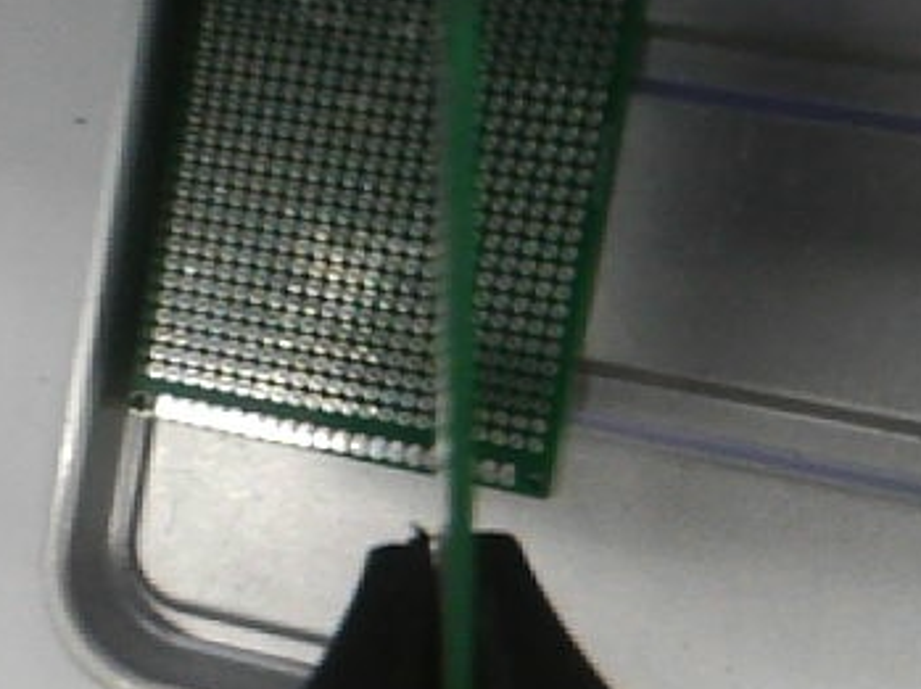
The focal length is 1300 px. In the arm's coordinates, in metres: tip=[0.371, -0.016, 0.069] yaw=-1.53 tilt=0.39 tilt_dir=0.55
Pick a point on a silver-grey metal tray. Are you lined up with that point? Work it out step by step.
Silver-grey metal tray: at (909, 516)
Spot straight below the gripper: (536, 514)
Offset right in the picture: about 0.047 m
Offset up in the picture: about 0.000 m
Picture right, in the arm's axes = (cos(yaw), sin(yaw)) = (cos(-1.53), sin(-1.53)) = (0.041, -0.999)
Picture up, in the arm's axes = (-sin(yaw), cos(yaw)) = (0.999, 0.041)
Move = offset right * picture right + offset up * picture up = 0.047 * (0.041, -0.999) + 0.000 * (0.999, 0.041) = (0.002, -0.047) m
New position = tip + move = (0.371, -0.016) + (0.002, -0.047) = (0.373, -0.063) m
Distance to move = sqrt(0.002^2 + (-0.047)^2) = 0.047 m
Lined up (within 0.02 m)? 0.047 >= 0.02, so no
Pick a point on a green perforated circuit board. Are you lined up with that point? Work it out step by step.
Green perforated circuit board: at (291, 289)
Spot straight below the gripper: (536, 514)
Offset right in the picture: about -0.033 m
Offset up in the picture: about 0.030 m
Picture right, in the arm's axes = (cos(yaw), sin(yaw)) = (cos(-1.53), sin(-1.53)) = (0.041, -0.999)
Picture up, in the arm's axes = (-sin(yaw), cos(yaw)) = (0.999, 0.041)
Move = offset right * picture right + offset up * picture up = -0.033 * (0.041, -0.999) + 0.030 * (0.999, 0.041) = (0.029, 0.034) m
New position = tip + move = (0.371, -0.016) + (0.029, 0.034) = (0.400, 0.018) m
Distance to move = sqrt(0.029^2 + 0.034^2) = 0.045 m
Lined up (within 0.02 m)? 0.045 >= 0.02, so no
